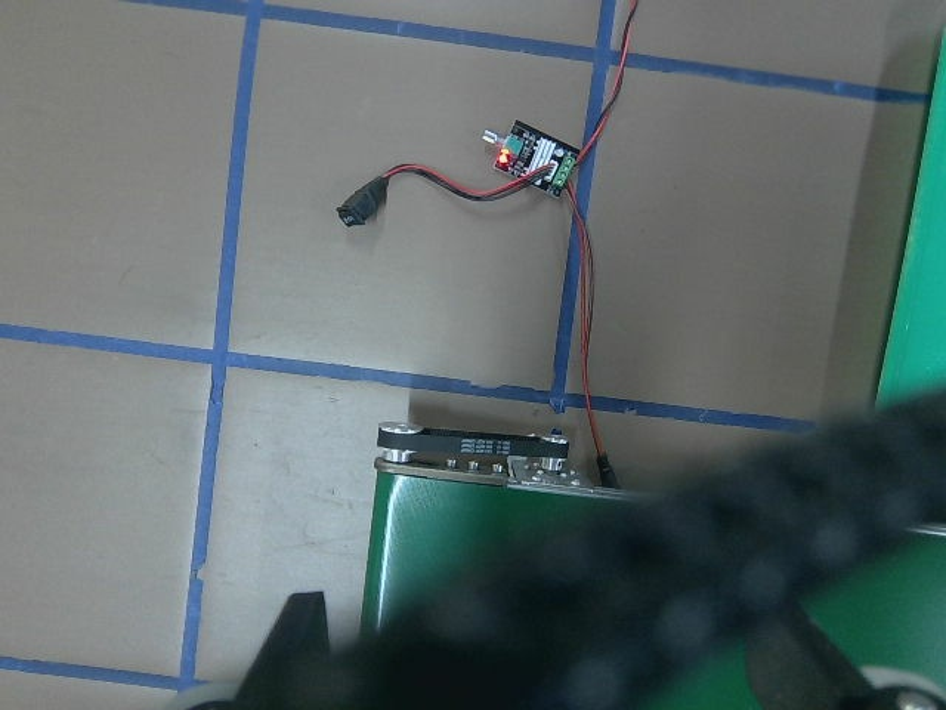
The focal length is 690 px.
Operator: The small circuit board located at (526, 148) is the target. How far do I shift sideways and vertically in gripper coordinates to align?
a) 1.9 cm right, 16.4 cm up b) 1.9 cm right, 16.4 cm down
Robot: a
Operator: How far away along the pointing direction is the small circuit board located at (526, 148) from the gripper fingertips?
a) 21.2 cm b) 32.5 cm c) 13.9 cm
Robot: b
